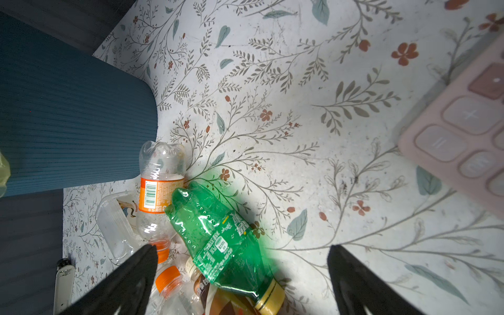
### Which would a tape measure from the camera show a bigger reading for, the green bottle at x=214, y=230 or the pink calculator? Return JSON.
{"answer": "the green bottle"}

### After a horizontal flip of the image, would the green bottle at x=214, y=230 sit on the left side of the pink calculator? Return JSON.
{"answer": "no"}

### Would pulling the pink calculator toward the green bottle at x=214, y=230 mean dragging it to the right in the image? Return JSON.
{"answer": "no"}

### Cutting a taut straight cable from the camera to each object, which object, the green bottle at x=214, y=230 or the pink calculator, gets the longer cable? Return JSON.
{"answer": "the green bottle"}

